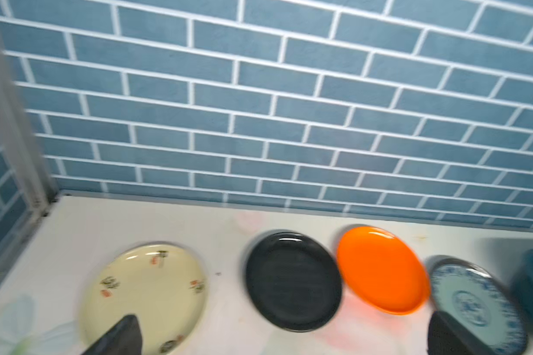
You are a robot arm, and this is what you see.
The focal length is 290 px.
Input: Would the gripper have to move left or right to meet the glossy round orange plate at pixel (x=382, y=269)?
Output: right
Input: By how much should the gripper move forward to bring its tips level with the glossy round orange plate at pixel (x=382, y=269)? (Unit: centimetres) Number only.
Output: 29.5
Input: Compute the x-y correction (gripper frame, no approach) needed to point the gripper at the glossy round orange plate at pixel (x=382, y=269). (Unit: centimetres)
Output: right by 17.1, then down by 28.9
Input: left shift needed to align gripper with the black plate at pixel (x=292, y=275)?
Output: no
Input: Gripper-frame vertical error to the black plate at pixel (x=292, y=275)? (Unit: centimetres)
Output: down by 26.4
